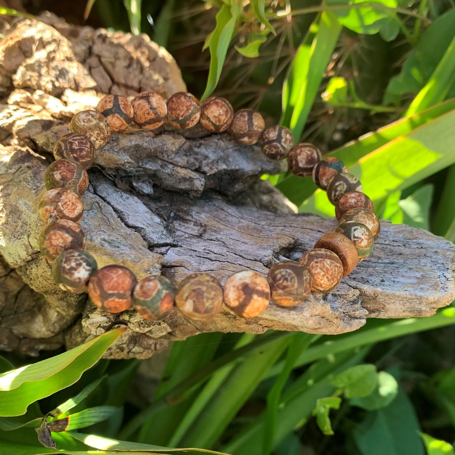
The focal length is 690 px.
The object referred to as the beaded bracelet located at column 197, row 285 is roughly 60mm long.
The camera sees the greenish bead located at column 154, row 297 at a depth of 114mm.
